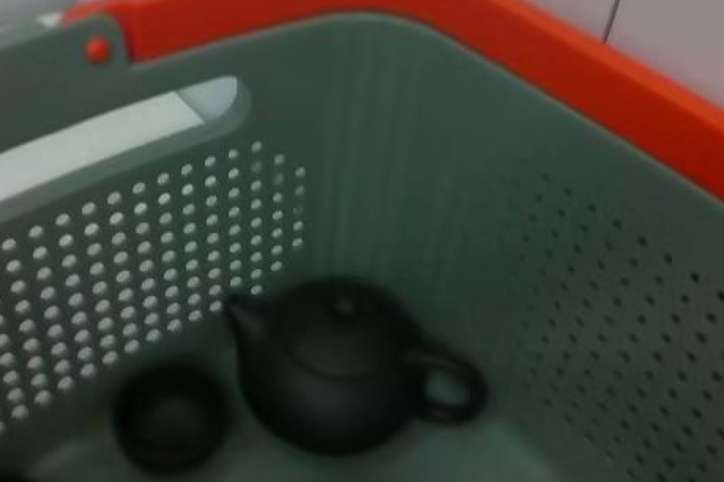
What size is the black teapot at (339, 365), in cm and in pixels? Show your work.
Physical size ≈ 8.9 cm
Opposite edges: (242, 385), (439, 345)
Size in pixels = √((439 − 242)² + (385 − 345)²) = 201 px
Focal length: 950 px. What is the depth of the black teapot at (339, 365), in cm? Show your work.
Depth = focal length × physical size / size in pixels = 950 × 8.9 / 201 = 42.1 cm
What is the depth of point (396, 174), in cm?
40.3
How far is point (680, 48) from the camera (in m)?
0.309
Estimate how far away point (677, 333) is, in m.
0.327
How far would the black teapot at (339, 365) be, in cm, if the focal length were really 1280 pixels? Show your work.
Depth = focal length × physical size / size in pixels = 1280 × 8.9 / 201 = 56.7 cm
